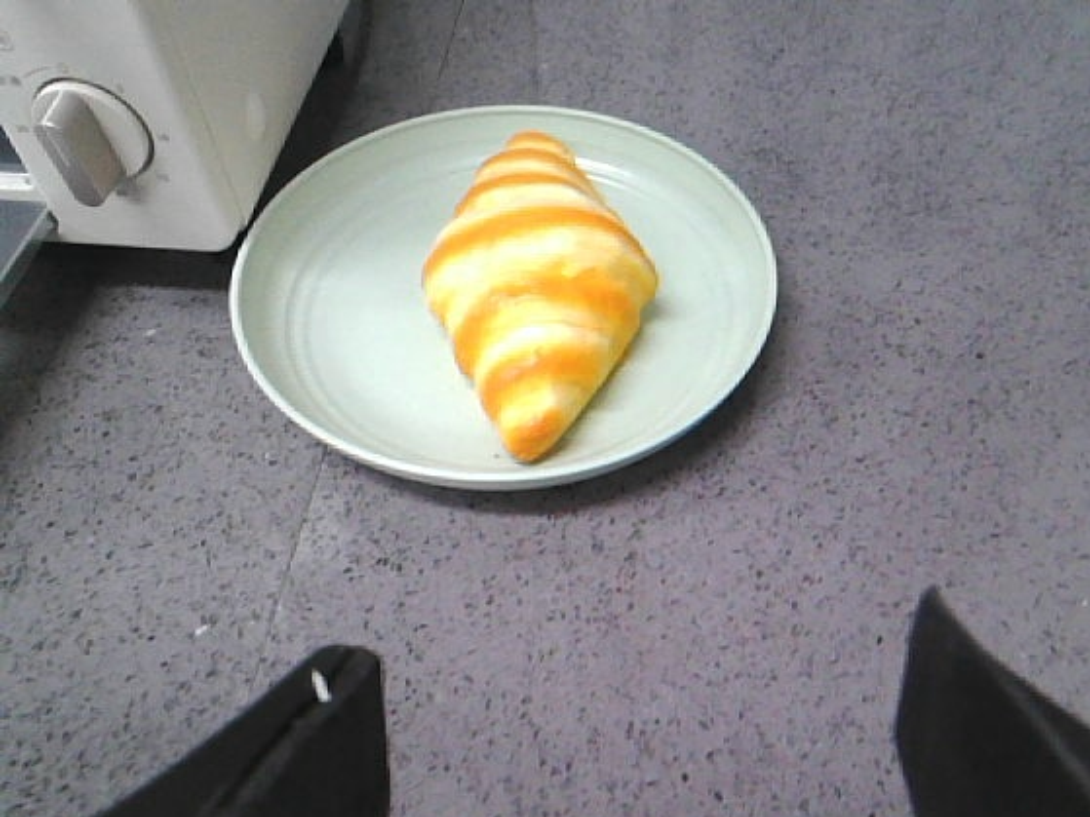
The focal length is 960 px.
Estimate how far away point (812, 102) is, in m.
0.463
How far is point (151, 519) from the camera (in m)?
0.315
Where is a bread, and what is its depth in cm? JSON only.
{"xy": [539, 281], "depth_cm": 32.1}
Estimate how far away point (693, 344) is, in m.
0.356
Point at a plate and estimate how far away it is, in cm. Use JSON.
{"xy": [340, 340], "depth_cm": 35.7}
